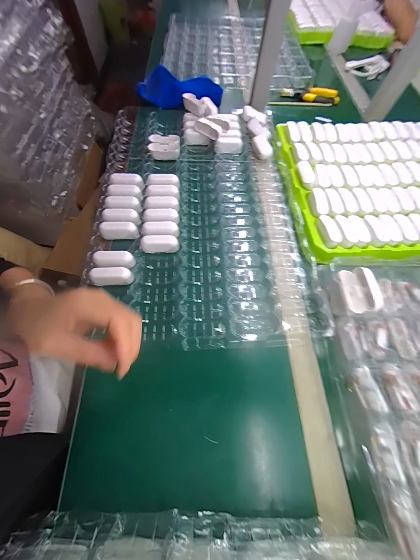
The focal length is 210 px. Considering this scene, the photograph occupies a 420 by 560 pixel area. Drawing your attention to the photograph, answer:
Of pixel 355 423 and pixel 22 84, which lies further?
pixel 22 84

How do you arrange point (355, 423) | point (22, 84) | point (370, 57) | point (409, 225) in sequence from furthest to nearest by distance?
point (370, 57), point (22, 84), point (409, 225), point (355, 423)

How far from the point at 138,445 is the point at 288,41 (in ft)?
3.95

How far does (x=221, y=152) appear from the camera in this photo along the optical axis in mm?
500

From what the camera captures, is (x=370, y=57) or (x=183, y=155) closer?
(x=183, y=155)

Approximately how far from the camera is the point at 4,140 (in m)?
0.54

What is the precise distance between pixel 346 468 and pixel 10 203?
105.4cm

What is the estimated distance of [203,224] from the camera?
16.63 inches

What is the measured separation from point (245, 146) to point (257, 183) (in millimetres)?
110

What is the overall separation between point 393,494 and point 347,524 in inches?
2.60

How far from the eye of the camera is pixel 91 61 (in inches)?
72.89

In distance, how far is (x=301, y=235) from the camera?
0.40 meters

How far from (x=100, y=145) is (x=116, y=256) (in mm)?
1131

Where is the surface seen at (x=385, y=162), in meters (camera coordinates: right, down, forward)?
(0.401, -0.269, 0.483)

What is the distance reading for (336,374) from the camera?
1.030 ft

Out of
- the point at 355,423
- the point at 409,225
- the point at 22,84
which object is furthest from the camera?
the point at 22,84

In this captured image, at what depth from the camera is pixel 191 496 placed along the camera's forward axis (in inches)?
9.59

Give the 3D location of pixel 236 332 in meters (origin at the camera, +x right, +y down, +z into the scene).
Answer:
(0.041, 0.082, 0.328)

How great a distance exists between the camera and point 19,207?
71.3cm

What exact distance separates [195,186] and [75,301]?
354 millimetres

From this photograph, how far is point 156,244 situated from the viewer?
366 millimetres

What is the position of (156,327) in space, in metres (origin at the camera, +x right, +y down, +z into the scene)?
(-0.083, 0.074, 0.327)

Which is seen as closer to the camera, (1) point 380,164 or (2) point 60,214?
(1) point 380,164
